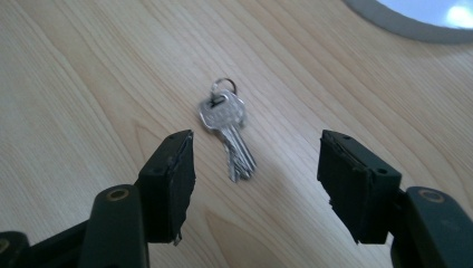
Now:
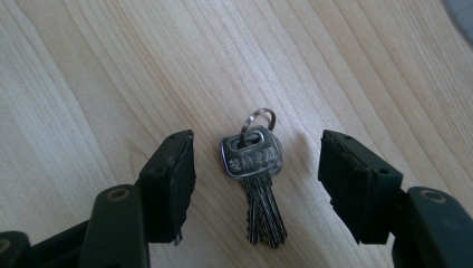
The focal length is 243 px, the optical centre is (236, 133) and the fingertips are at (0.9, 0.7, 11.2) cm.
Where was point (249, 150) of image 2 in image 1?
[218, 107]
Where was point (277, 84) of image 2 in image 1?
[233, 64]
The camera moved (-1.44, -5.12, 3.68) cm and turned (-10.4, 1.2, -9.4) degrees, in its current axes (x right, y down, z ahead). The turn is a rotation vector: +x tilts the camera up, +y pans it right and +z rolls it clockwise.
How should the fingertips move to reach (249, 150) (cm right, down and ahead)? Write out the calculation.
In image 1: (218, 107)
Lens distortion: small
Without the rotation = (218, 107) rotated by (10.4, -1.2, 9.4) degrees = (220, 58)
Disparity in y = 58 - 150 = -92 px
Pixels from centre = 58 - 133 = -75 px
Depth = (focal length * move down - pixels from centre * move ahead) / disparity = (243 * (-5.12) - (-75) * 3.68) / (-92) = (-1244.16 - (-276)) / (-92) = -968.16 / (-92) = 10.5 cm
Right of the camera = (x - centre x) * depth / focal length = (249 - 236) * 10.5 / 243 = 0.6 cm
Down from the camera = (y - centre y) * depth / focal length = (150 - 133) * 10.5 / 243 = 0.7 cm
From the fingertips = (right, down, depth) - fingertips = (0.6, 0.7, 10.5) - (0.9, 0.7, 11.2) = (-0.3, 0.0, -0.7) cm
Would closing now pinch that exact spot? yes
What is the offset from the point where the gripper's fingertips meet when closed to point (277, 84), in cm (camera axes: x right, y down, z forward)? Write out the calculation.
In image 1: (233, 64)
Lens distortion: small
Without the rotation = (233, 64) rotated by (10.4, -1.2, 9.4) degrees = (243, 13)
Disparity in y = 13 - 84 = -71 px
Pixels from centre = 13 - 133 = -120 px
Depth = (focal length * move down - pixels from centre * move ahead) / disparity = (243 * (-5.12) - (-120) * 3.68) / (-71) = (-1244.16 - (-441.6)) / (-71) = -802.56 / (-71) = 11.3 cm
Right of the camera = (x - centre x) * depth / focal length = (277 - 236) * 11.3 / 243 = 1.9 cm
Down from the camera = (y - centre y) * depth / focal length = (84 - 133) * 11.3 / 243 = -2.3 cm
From the fingertips = (right, down, depth) - fingertips = (1.9, -2.3, 11.3) - (0.9, 0.7, 11.2) = (1.0, -3.0, 0.1) cm
Would closing now pinch that exact spot? no
